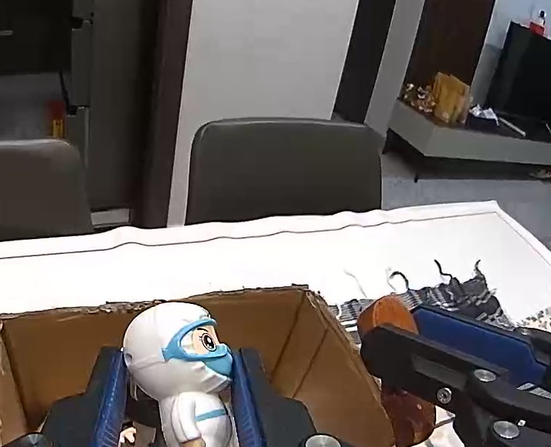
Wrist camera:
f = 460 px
I'd like to know the distance between the white figurine at pixel (x=183, y=395) and the point at (x=331, y=103).
a. 3.28 m
b. 1.64 m
b
Next: the white figurine at pixel (x=183, y=395) or the point at (x=411, y=89), which is closer to the camera?
a. the white figurine at pixel (x=183, y=395)
b. the point at (x=411, y=89)
a
In this picture, how far from the camera is the point at (x=230, y=51)?
a. 0.14 m
b. 0.30 m
c. 1.36 m
d. 0.64 m
c
How far apart are the point at (x=479, y=414) and the point at (x=494, y=305) in real space, point to point?
a. 0.32 m
b. 0.61 m
b
What's the distance from my viewpoint to the point at (x=347, y=94)?
a. 10.22 m
b. 17.97 m
c. 3.31 m
d. 5.82 m
c
Distance, the point at (x=482, y=195) to the point at (x=230, y=51)?
a. 4.36 m
b. 3.04 m
c. 2.12 m
c
quick q: the point at (x=482, y=195) farther from cam than the point at (x=331, y=103)?
a. Yes
b. No
a
